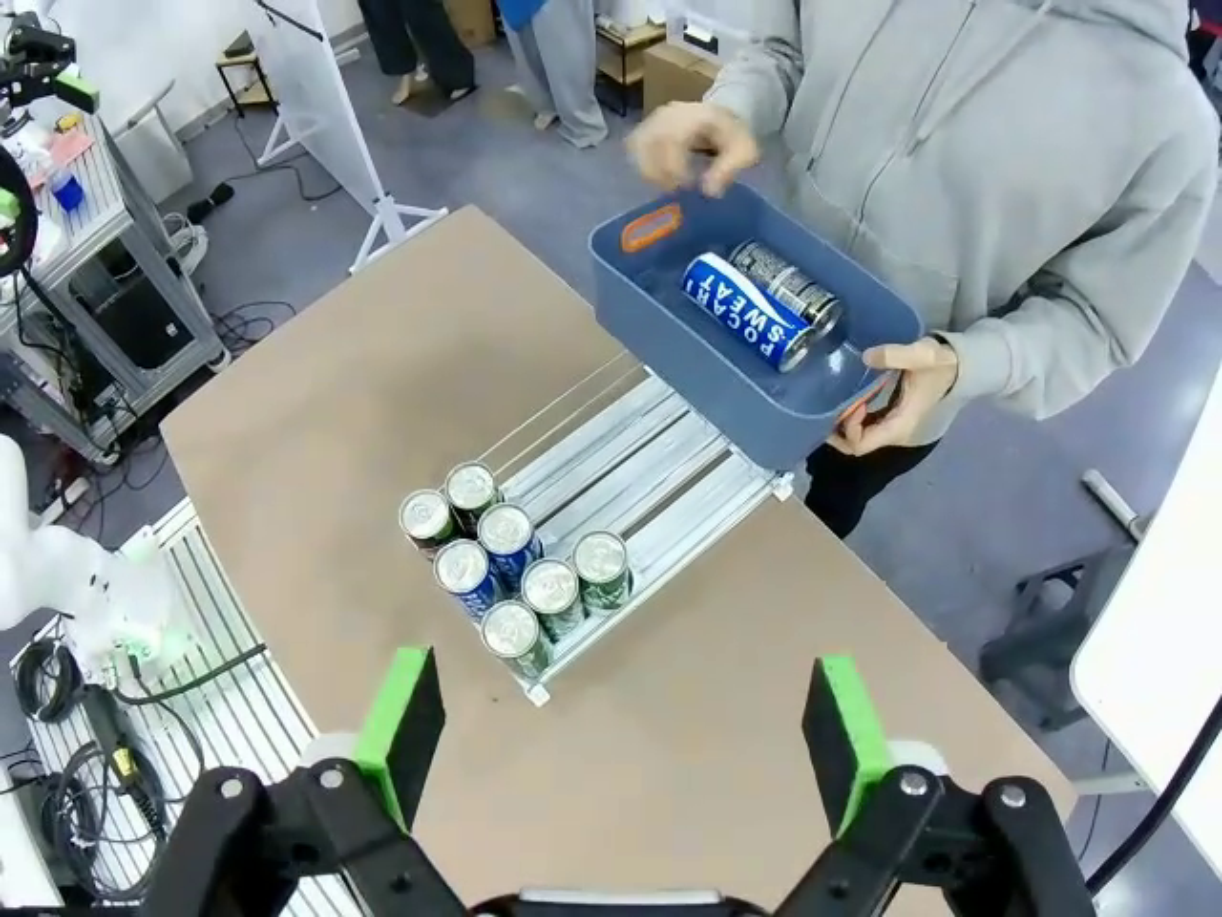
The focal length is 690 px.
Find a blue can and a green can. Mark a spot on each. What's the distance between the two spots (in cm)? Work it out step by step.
Blue can: pixel (760, 323), depth ~ 60.4 cm
Green can: pixel (600, 554), depth ~ 62.1 cm
Offset across the image ~ 25.5 cm
Depth offset = 62.1 - 60.4 = 1.7 cm
Straight-line distance = sqrt(offset across the image**2 + depth offset**2) = sqrt(25.5**2 + 1.7**2) = 25.6 cm
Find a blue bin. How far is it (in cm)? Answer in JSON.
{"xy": [774, 415], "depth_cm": 54.1}
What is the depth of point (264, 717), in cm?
81.9
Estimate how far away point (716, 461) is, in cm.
80.8
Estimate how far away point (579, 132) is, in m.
2.282
